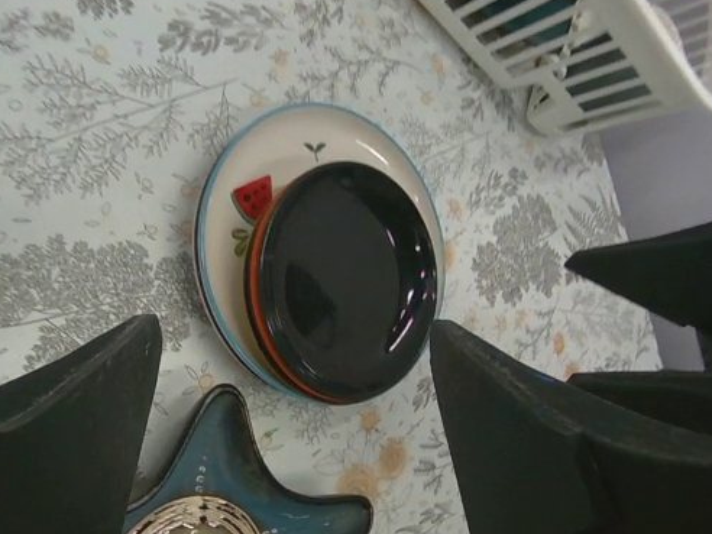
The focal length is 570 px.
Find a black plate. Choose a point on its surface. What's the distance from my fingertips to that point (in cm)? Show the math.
Where the fingertips would meet: at (293, 331), depth ~ 14.9 cm
Black plate: at (349, 272), depth ~ 37.2 cm
Ahead = object depth - fingertip depth = 37.2 - 14.9 = 22.3 cm
Right of the fingertips ~ 3.5 cm
Down from the fingertips ~ -1.2 cm
Straight-line distance = sqrt(ahead**2 + right**2 + down**2) = sqrt(22.3**2 + 3.5**2 + (-1.2)**2) = 22.6 cm
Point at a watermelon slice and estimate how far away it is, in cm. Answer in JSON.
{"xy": [249, 198], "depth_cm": 36.1}
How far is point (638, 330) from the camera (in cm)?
66.8
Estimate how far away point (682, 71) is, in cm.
42.9
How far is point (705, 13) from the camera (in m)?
0.568
